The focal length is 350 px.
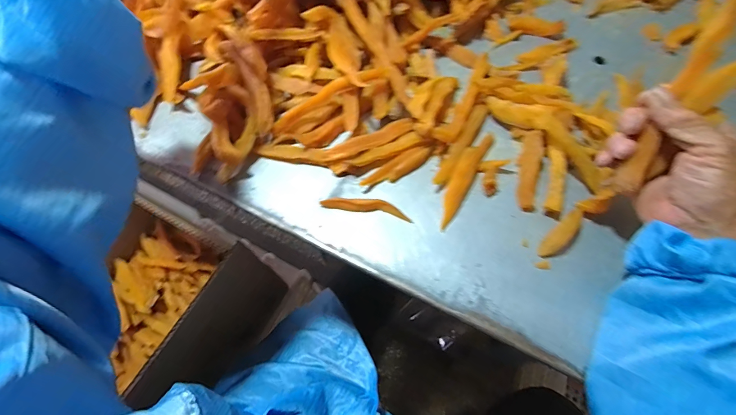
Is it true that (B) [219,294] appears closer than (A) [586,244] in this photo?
No

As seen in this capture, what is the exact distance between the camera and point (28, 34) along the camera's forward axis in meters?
0.207

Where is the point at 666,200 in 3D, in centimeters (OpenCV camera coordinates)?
(22.8, -0.5, 26.7)

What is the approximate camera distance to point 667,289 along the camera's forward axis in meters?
0.244

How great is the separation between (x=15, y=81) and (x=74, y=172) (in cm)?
6.3

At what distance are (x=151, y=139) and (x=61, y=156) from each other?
185 mm

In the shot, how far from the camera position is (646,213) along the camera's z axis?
27.7cm

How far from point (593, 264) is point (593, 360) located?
86mm

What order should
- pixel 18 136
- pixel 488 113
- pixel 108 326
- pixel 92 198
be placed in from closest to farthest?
1. pixel 18 136
2. pixel 92 198
3. pixel 108 326
4. pixel 488 113

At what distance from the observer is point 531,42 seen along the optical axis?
0.451 m

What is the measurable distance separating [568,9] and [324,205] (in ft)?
1.400

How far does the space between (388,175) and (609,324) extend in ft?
0.748

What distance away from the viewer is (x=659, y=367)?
0.752 ft

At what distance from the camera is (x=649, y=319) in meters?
0.255

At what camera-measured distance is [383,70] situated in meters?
0.377

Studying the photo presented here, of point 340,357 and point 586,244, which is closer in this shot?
point 586,244

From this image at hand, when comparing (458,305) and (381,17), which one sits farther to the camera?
(381,17)

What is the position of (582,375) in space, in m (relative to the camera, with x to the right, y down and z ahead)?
(0.167, 0.131, 0.271)

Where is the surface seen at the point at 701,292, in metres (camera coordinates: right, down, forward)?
(0.215, 0.054, 0.225)

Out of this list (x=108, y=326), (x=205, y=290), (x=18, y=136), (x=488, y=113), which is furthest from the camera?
(x=205, y=290)

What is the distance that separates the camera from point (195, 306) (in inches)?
17.53

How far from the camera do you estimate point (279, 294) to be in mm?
678

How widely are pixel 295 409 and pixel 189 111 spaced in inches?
14.78
